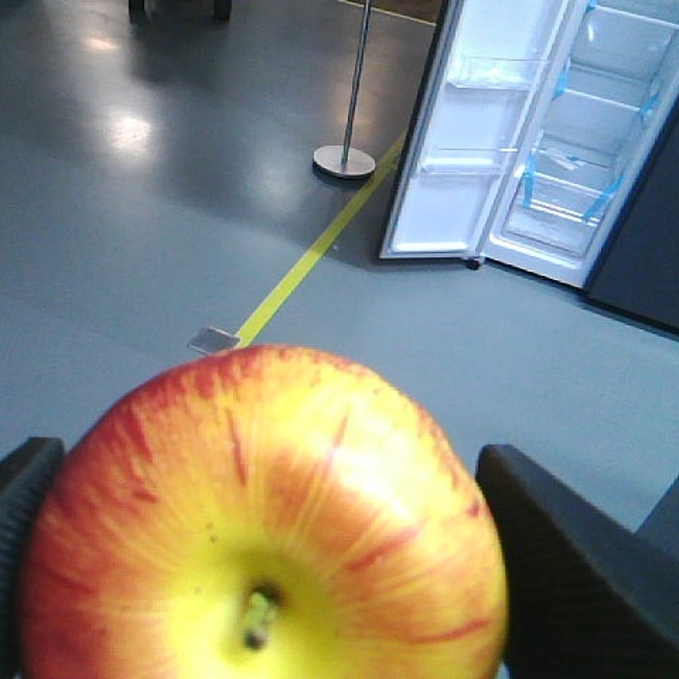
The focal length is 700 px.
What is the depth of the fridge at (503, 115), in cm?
218.2
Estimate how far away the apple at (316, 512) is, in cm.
9.8
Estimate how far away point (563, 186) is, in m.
2.329
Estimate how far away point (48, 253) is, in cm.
225.6
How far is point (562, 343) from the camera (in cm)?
220.6
